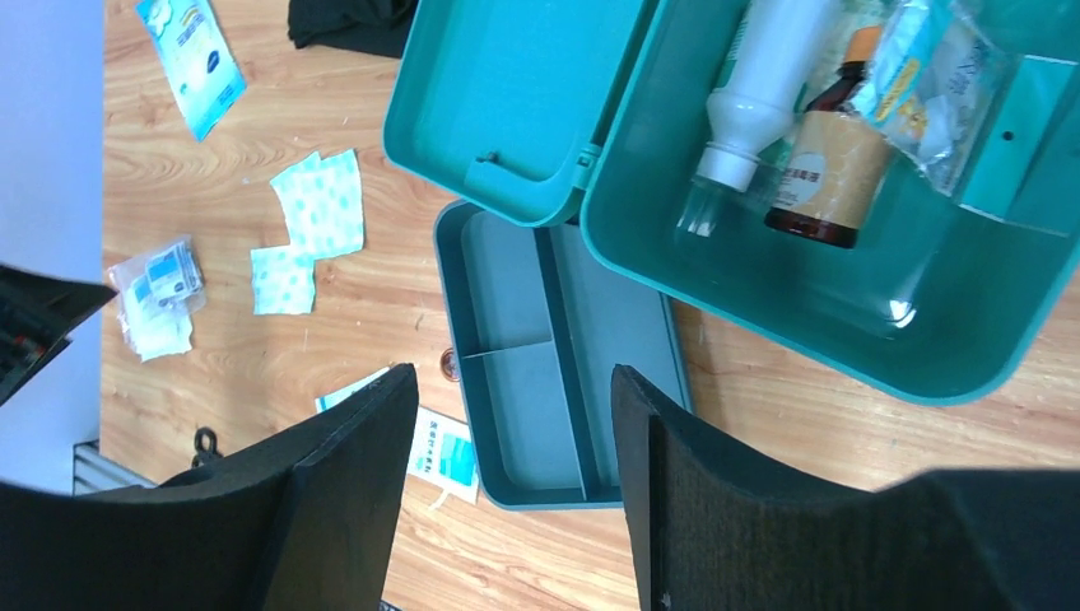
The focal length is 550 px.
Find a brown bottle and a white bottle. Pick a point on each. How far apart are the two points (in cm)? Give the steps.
Brown bottle: pixel (842, 153), depth ≈ 25.0 cm
White bottle: pixel (788, 24), depth ≈ 25.8 cm
Difference across the image ≈ 6.7 cm
Depth difference = 25.8 - 25.0 = 0.8 cm
Total distance = sqrt(difference across the image^2 + depth difference^2) = sqrt(6.7^2 + 0.8^2) = 6.7 cm
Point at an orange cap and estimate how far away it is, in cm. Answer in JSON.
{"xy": [864, 38], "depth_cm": 25.2}
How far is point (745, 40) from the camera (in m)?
0.27
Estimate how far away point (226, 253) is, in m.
0.56
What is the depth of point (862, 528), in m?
0.04
